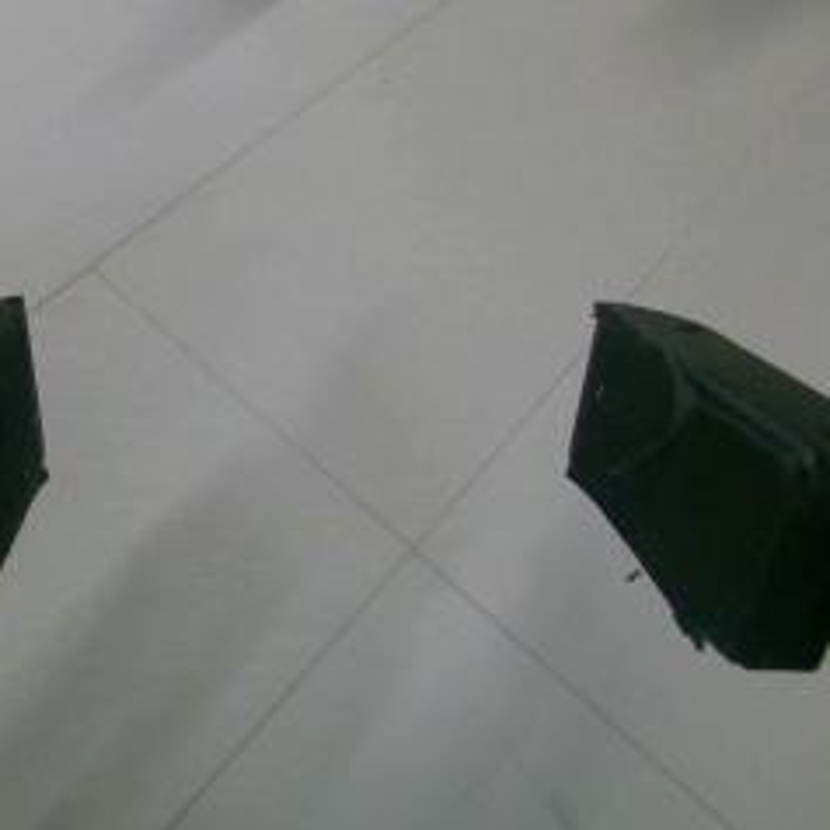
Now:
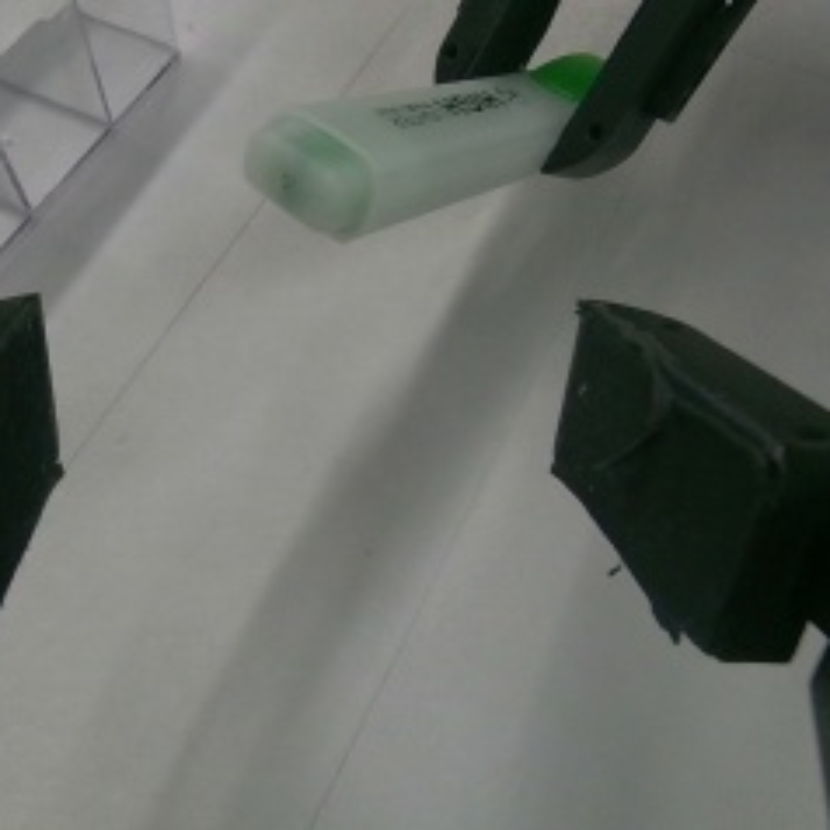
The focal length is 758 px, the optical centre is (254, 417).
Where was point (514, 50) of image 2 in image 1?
moved
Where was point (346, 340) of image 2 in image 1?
[604, 49]
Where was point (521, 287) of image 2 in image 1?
[776, 47]
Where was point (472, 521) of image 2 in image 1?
[710, 210]
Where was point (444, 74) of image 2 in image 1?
moved
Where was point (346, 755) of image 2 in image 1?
[574, 355]
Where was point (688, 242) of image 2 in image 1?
out of view
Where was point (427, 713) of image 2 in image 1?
hidden
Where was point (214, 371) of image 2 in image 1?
[474, 45]
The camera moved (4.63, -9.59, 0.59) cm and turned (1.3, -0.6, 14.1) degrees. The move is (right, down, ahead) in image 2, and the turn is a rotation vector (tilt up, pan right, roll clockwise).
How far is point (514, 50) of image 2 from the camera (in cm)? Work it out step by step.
In image 1: it moved, so can't triangulate
Depth ≈ 16.2 cm
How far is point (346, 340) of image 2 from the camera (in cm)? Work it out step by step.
In image 1: (604, 49)
Lens distortion: small
Without the rotation = (604, 49) rotated by (-1.3, 0.6, -14.1) degrees = (512, -6)
Parallax in y = -6 − 340 = -346 px
Pixels from centre = -6 − 417 = -423 px
Depth = (focal length × move down − pixels from centre × move ahead) / parallax = (758 × (-9.59) − (-423) × 0.59) / (-346) = (-7269.22 − (-249.57)) / (-346) = -7019.65 / (-346) = 20.3 cm
